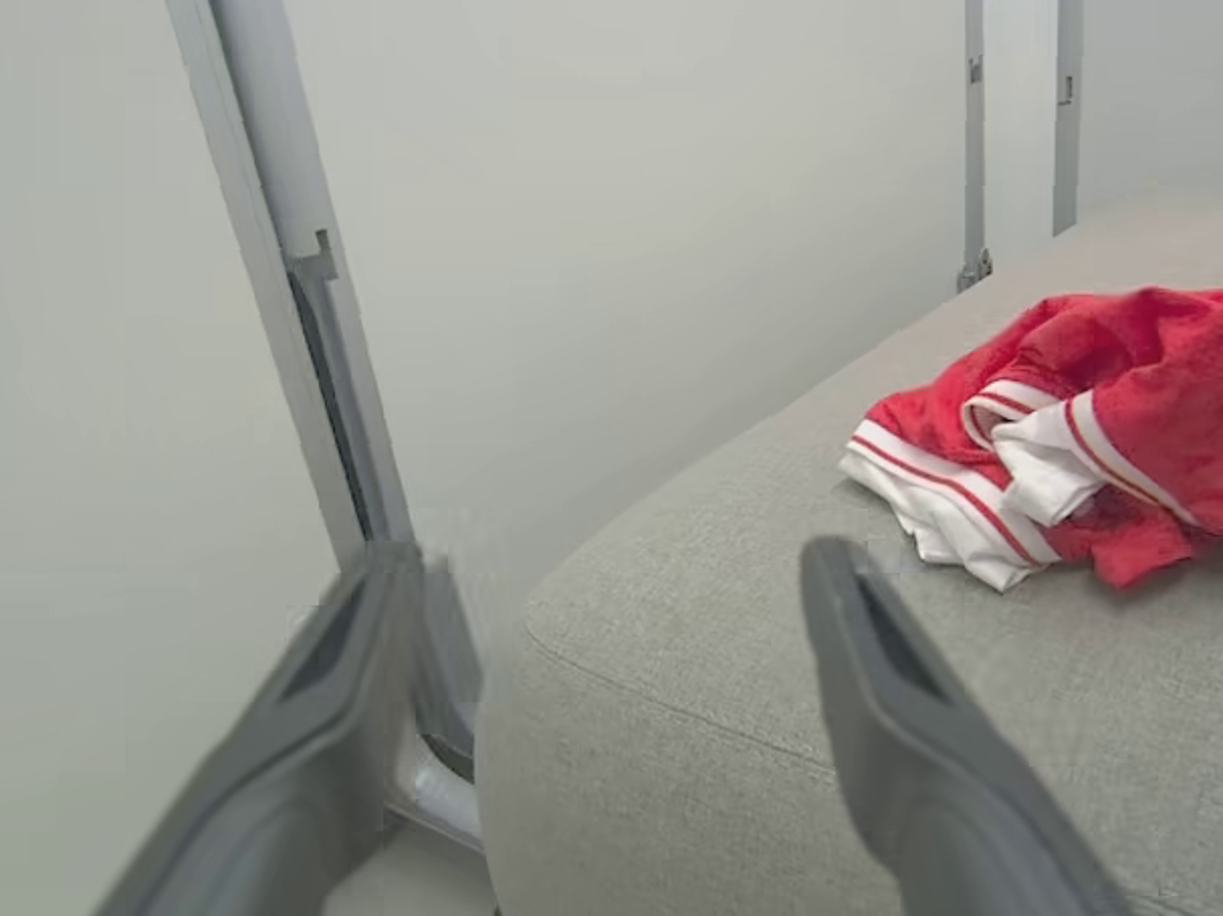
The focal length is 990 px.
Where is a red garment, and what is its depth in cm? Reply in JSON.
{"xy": [1165, 422], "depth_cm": 35.1}
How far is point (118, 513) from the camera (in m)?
0.60
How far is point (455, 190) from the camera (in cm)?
74.9
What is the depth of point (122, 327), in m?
0.58
